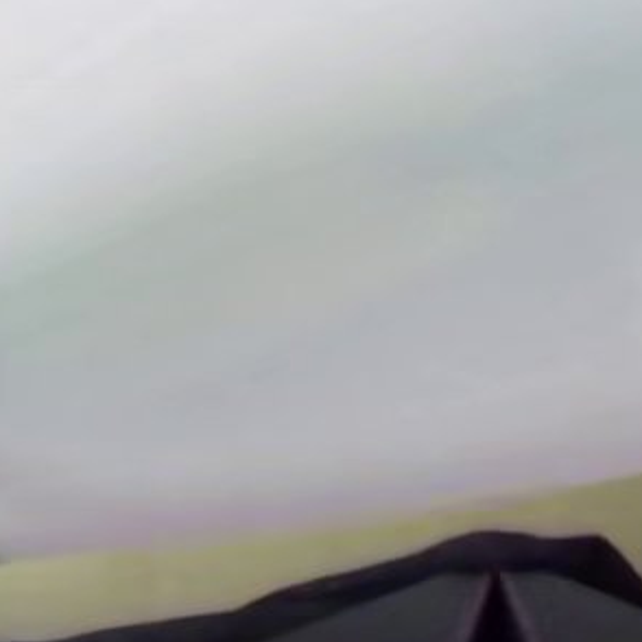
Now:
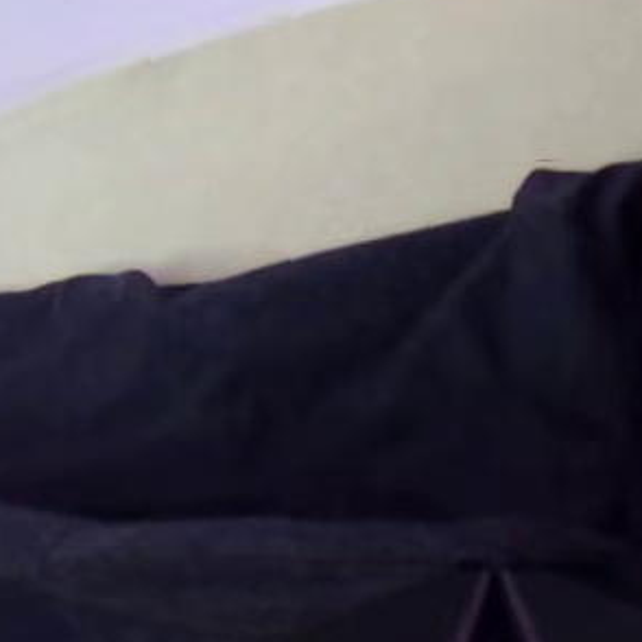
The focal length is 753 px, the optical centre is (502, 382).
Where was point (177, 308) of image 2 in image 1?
out of view
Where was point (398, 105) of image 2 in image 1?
out of view
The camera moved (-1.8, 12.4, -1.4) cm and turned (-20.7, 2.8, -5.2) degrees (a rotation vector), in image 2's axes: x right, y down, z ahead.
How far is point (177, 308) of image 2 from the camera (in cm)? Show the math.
Same point in image 1: out of view, so can't triangulate
Estimated depth ≈ 29.1 cm
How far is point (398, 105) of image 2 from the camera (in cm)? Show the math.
Same point in image 1: out of view, so can't triangulate
Estimated depth ≈ 30.6 cm
